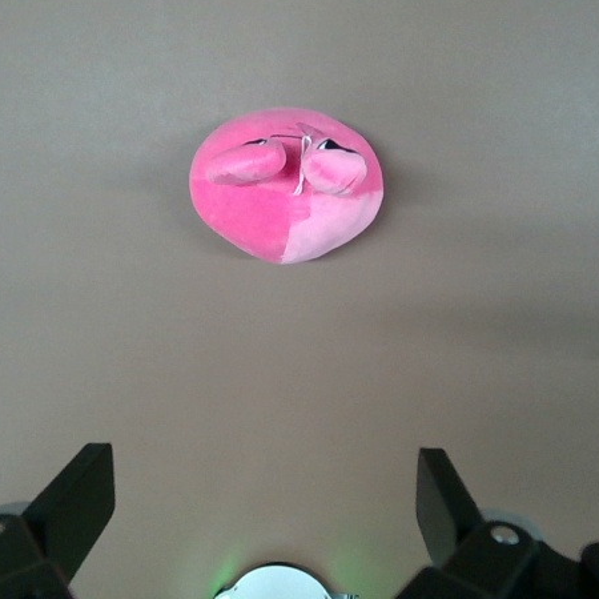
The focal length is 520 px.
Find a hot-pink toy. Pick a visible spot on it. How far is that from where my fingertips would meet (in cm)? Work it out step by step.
Where the fingertips would meet: pixel (265, 480), depth ≈ 16.4 cm
Hot-pink toy: pixel (286, 183), depth ≈ 41.8 cm
Ahead = object depth − fingertip depth = 41.8 − 16.4 = 25.4 cm
Right of the fingertips ≈ 0.1 cm
Down from the fingertips ≈ -14.5 cm
Distance = √(ahead² + right² + down²) = √(25.4² + 0.1² + (-14.5)²) = 29.2 cm
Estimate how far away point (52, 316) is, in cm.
61.5
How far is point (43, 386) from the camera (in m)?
0.64
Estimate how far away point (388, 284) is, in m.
0.57
